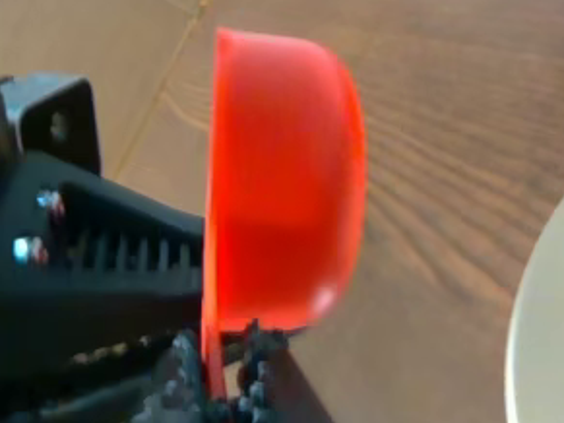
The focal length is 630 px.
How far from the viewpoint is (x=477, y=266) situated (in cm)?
34.7

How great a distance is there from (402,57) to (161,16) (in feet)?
1.478

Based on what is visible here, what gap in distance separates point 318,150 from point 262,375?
0.040m

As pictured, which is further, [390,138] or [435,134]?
[390,138]

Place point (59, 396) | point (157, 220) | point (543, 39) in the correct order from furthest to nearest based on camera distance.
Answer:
point (543, 39)
point (157, 220)
point (59, 396)

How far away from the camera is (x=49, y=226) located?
134mm

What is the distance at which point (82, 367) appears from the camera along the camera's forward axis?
4.91 inches

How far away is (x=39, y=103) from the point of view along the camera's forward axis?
7.17 inches

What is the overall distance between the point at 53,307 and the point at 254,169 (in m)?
0.044

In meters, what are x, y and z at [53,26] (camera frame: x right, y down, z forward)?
(-0.288, -0.233, 0.752)

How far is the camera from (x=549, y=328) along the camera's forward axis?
19.8 cm

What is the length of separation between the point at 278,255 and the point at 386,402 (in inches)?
11.07

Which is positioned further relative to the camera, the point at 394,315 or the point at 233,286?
the point at 394,315

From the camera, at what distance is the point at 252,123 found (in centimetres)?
10.4

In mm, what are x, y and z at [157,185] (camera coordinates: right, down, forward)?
(-146, -31, 729)

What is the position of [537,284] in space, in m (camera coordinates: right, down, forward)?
(0.075, 0.021, 0.199)

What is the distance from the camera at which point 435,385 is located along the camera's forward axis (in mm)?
341

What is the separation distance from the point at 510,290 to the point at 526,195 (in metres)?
0.050

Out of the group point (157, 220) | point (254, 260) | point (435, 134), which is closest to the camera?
point (254, 260)

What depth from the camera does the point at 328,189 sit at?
0.105 m

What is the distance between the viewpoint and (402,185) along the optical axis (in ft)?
1.354

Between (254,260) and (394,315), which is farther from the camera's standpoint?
(394,315)

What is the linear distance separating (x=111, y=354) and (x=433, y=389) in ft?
0.820
